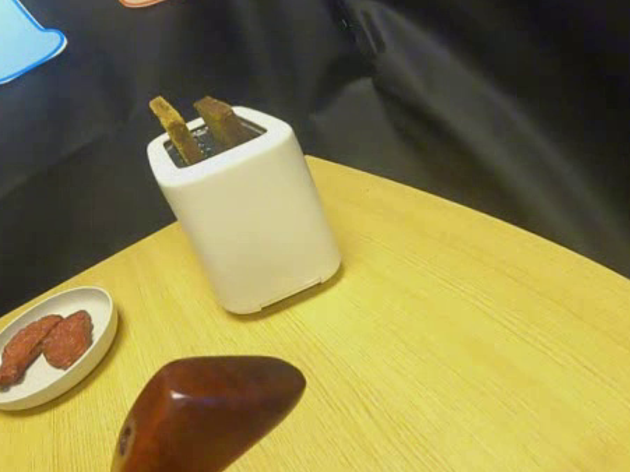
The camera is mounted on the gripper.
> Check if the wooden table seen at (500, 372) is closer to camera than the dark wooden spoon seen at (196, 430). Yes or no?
no
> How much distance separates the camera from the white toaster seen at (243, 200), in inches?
13.3 in.
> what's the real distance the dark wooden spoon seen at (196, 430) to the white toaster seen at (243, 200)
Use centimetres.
Around 27.5 cm, point to point.
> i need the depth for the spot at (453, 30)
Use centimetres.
About 69.7 cm.
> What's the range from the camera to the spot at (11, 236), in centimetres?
Maybe 63.2 cm.
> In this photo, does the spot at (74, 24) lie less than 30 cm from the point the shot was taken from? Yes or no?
no
